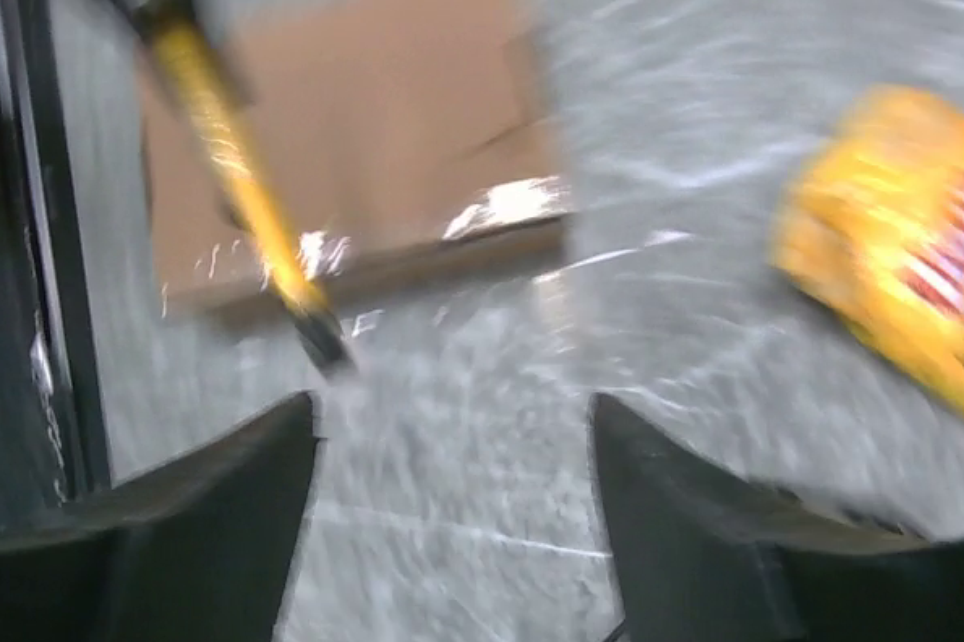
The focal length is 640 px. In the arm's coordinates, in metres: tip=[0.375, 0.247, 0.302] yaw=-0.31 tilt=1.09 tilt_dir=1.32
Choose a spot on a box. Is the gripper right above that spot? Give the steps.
Box: at (396, 111)
Going straight down, the gripper lands at: (524, 448)
Gap right in the image: about -0.077 m
Gap up in the image: about 0.213 m
Image right, in the arm's axes = (cos(yaw), sin(yaw)) = (cos(-0.31), sin(-0.31)) = (0.952, -0.305)
Image up, in the arm's axes = (-sin(yaw), cos(yaw)) = (0.305, 0.952)
Move = gap right * image right + gap up * image up = -0.077 * (0.952, -0.305) + 0.213 * (0.305, 0.952) = (-0.008, 0.226) m
New position = tip + move = (0.375, 0.247) + (-0.008, 0.226) = (0.367, 0.473) m
Length of the move = sqrt((-0.008)^2 + 0.226^2) = 0.226 m
Lined up (within 0.02 m)? 0.226 >= 0.02, so no
